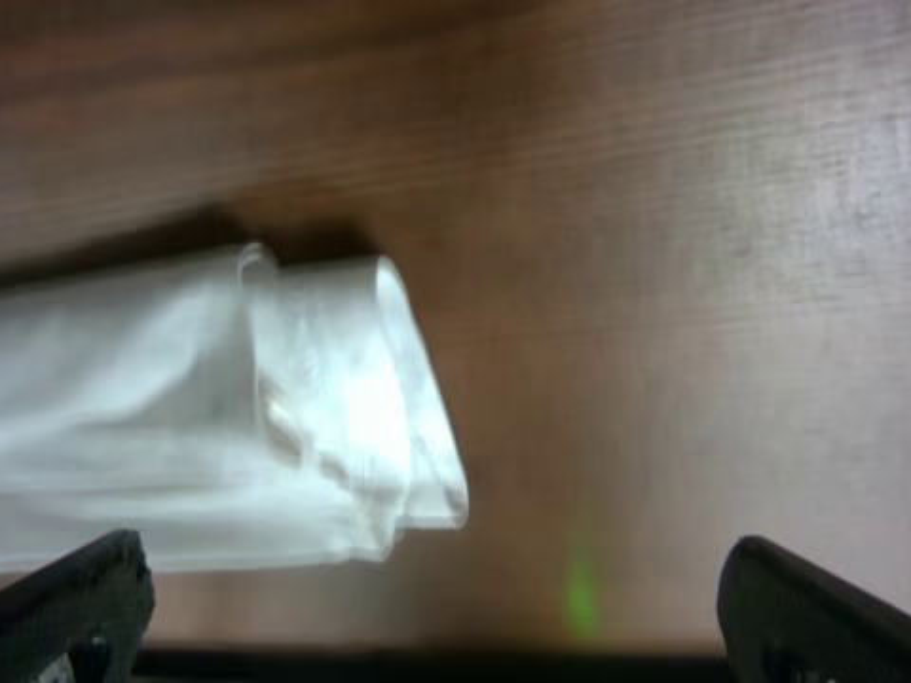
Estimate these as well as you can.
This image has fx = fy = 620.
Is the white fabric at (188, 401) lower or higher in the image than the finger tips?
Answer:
The white fabric at (188, 401) is higher in the image.
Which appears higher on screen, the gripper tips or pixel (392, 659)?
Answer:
In the frame, the gripper tips appear higher than pixel (392, 659).
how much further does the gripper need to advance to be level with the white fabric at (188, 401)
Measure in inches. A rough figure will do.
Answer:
That'd be 2in.
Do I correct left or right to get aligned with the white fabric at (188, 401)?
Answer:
Left, as far as I can tell.
